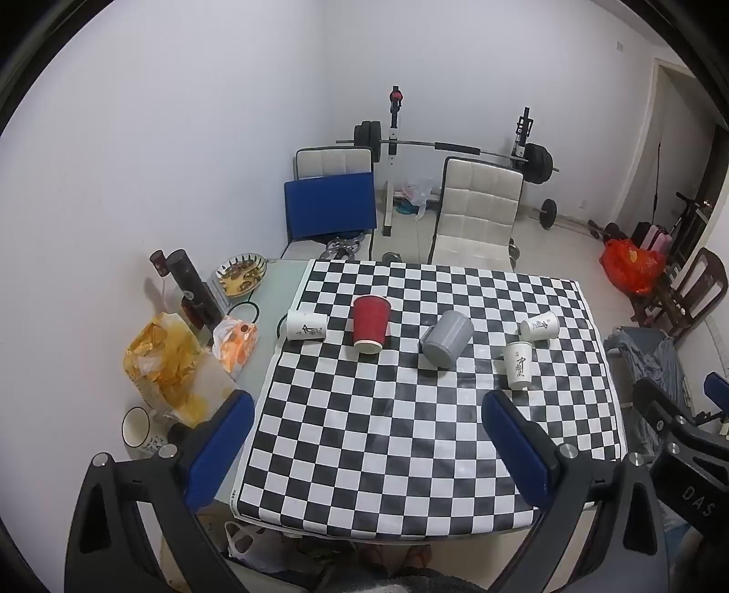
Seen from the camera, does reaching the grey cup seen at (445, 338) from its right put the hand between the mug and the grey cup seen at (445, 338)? no
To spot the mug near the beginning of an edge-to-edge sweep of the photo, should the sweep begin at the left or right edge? left
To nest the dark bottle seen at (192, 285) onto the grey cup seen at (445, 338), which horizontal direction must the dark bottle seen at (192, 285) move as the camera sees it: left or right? right
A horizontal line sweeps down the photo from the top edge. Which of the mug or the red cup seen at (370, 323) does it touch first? the red cup
